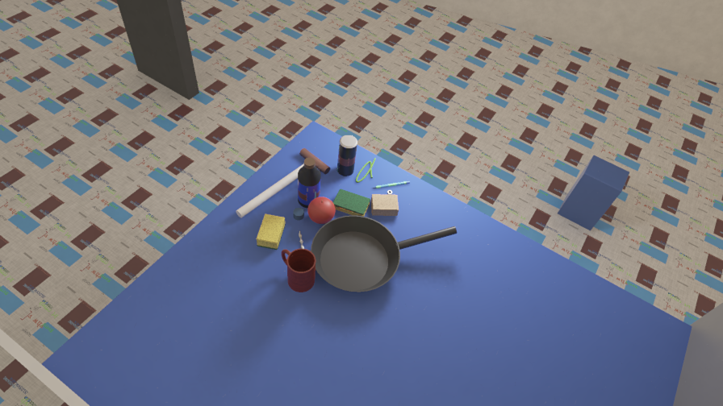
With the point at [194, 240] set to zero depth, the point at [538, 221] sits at 119cm.
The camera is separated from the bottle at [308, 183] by 139cm.
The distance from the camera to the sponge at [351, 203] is 147cm.
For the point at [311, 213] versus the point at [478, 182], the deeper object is the point at [478, 182].
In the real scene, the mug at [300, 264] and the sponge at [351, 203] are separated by 25cm, point to point.
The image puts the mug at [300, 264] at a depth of 133cm.
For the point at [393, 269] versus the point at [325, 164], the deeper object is the point at [325, 164].
